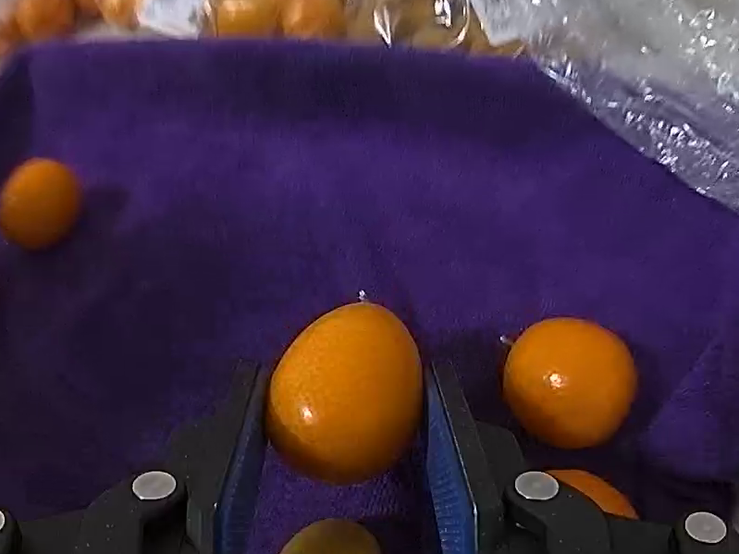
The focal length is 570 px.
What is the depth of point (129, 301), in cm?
18.2
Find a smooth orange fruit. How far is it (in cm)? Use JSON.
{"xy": [346, 386], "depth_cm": 10.6}
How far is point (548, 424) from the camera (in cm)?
12.2
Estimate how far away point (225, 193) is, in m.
0.21
